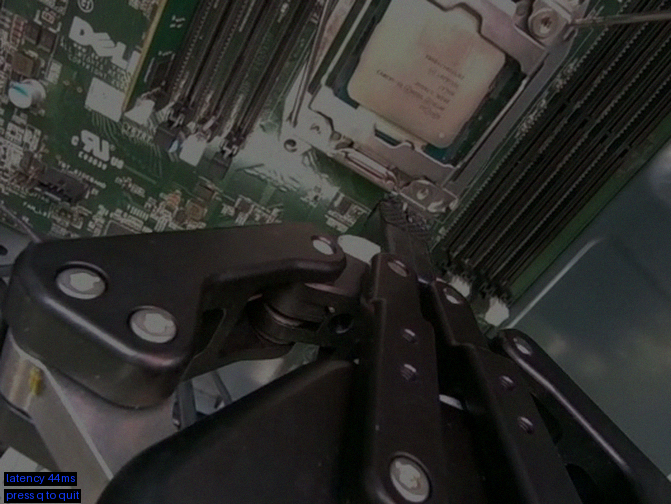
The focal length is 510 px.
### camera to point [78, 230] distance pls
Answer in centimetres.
21.7 cm

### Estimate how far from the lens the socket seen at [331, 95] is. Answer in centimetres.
17.8 cm

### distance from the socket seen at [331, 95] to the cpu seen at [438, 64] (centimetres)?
3.8 cm

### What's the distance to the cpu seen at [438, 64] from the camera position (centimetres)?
16.9 cm

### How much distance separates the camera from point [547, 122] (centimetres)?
18.1 cm

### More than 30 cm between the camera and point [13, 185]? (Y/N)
N

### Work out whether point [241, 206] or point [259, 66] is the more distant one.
point [241, 206]

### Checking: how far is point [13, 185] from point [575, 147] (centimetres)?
22.2 cm

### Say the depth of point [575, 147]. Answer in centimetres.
18.6 cm

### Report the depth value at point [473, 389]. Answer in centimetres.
9.2 cm

